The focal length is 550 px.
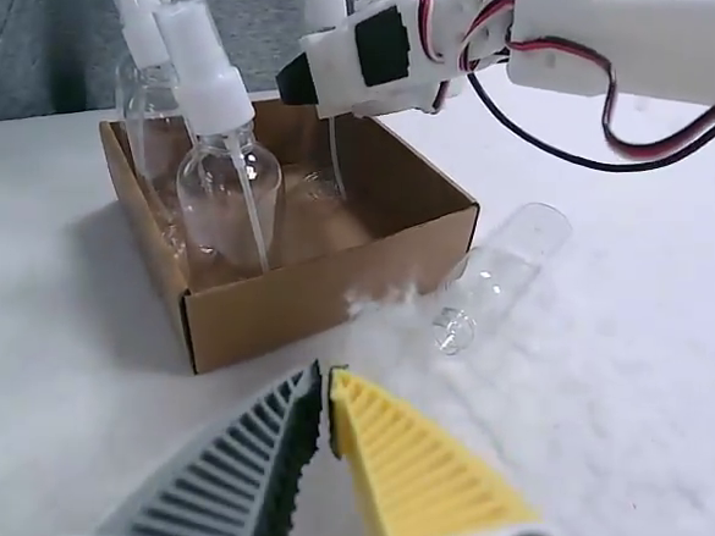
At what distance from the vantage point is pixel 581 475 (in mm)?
228

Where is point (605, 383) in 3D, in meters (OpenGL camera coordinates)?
(0.119, -0.056, -0.265)

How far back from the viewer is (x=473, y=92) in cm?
51.4

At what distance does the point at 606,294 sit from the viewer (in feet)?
1.028

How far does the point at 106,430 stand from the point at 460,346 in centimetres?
16.3

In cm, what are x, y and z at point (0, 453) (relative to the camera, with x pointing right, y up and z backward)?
(-13.9, -7.3, -21.8)

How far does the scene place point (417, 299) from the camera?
300mm

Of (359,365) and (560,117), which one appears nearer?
(359,365)

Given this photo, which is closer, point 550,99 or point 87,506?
point 87,506

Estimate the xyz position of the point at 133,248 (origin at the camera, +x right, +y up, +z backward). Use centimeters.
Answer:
(-12.7, 1.1, -31.5)

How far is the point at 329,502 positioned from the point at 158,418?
0.266ft

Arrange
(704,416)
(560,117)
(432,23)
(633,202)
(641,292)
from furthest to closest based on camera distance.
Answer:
1. (560,117)
2. (633,202)
3. (641,292)
4. (704,416)
5. (432,23)

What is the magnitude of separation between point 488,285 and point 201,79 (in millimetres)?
195

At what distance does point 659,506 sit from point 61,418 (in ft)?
0.804

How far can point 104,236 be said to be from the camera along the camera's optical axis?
320 mm

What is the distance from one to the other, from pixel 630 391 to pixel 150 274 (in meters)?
0.245

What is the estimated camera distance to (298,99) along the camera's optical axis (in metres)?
0.278

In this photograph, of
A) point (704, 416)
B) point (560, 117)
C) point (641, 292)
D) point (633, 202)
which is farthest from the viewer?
point (560, 117)

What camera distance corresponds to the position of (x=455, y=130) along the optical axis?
1.495ft

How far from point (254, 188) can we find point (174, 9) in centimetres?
6.5

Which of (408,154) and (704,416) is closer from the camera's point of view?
(704,416)

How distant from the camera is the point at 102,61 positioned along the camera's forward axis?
1.334ft

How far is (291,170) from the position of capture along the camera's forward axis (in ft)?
1.269
